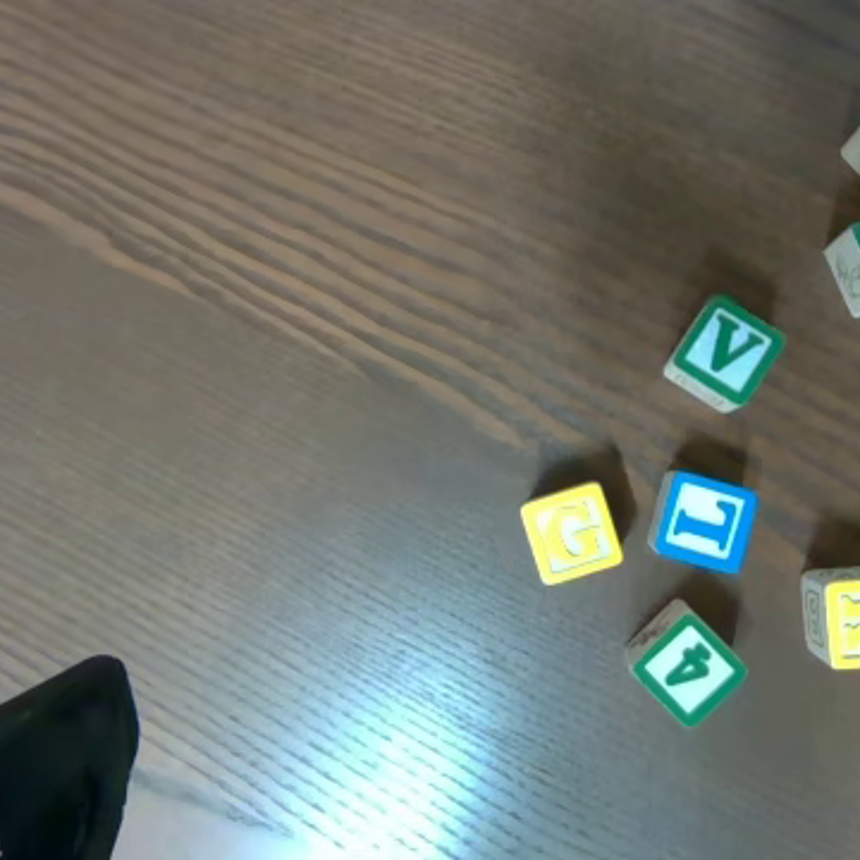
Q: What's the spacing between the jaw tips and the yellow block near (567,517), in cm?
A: 18.2 cm
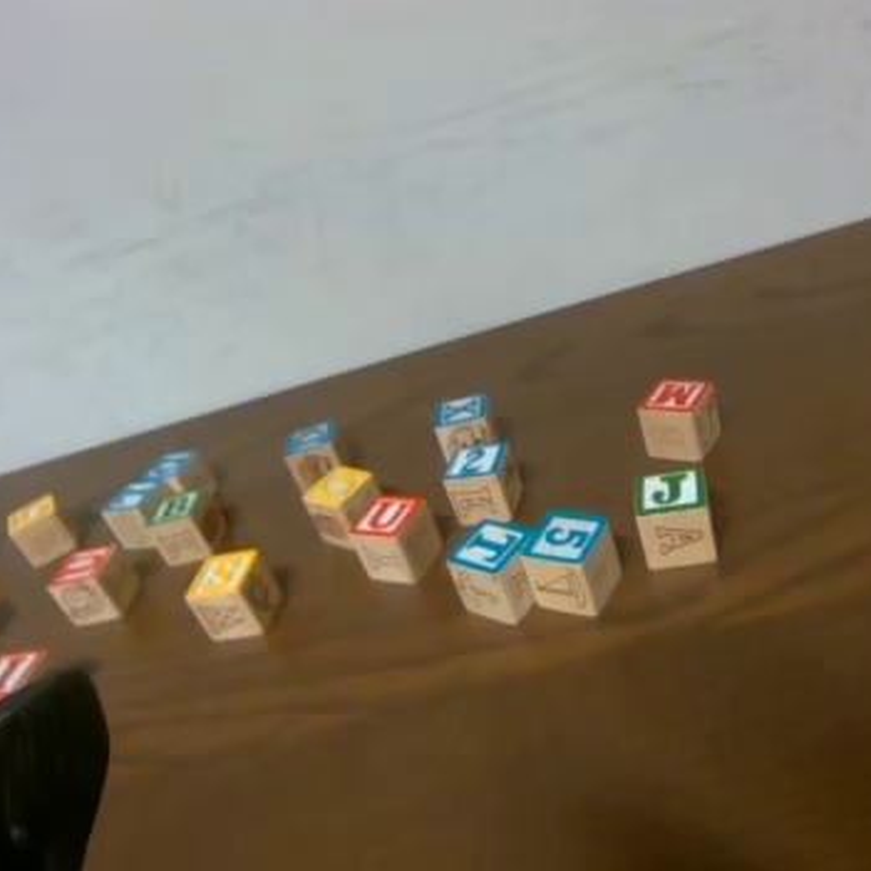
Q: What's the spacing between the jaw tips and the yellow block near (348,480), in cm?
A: 34.4 cm
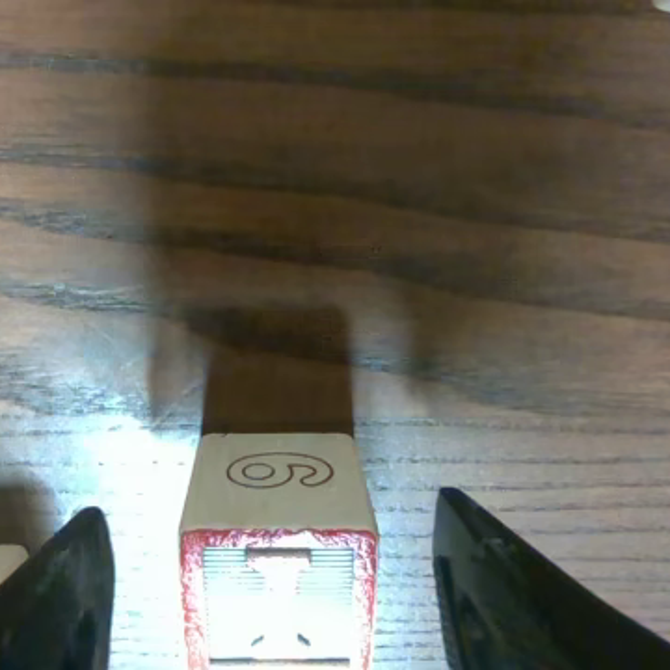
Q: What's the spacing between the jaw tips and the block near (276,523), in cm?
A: 1.0 cm
